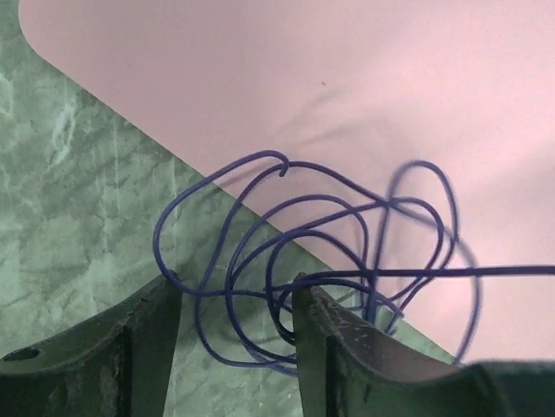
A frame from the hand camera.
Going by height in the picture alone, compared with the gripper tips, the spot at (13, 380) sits lower.
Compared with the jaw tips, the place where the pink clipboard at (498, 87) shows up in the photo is higher.
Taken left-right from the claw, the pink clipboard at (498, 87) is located 11 centimeters right.
